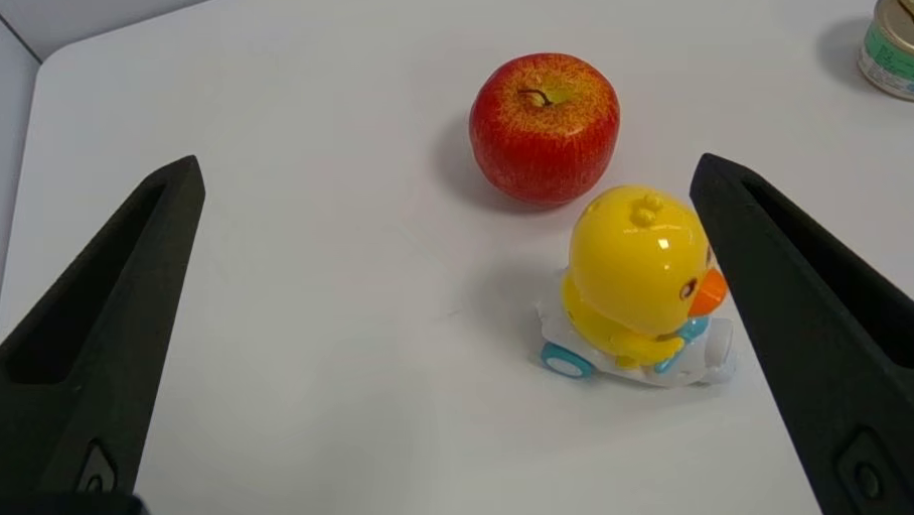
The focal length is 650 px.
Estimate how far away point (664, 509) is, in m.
0.284
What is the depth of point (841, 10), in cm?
42.2
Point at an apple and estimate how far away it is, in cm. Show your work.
Pixel: (547, 109)
Opposite edges: (519, 198), (567, 54)
Size in the image = √((567 - 519)² + (198 - 54)²) = 152 px
Actual size ≈ 8.2 cm
Depth = focal length × actual size / size in the image = 650 × 8.2 / 152 = 35.1 cm
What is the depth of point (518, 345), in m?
0.339
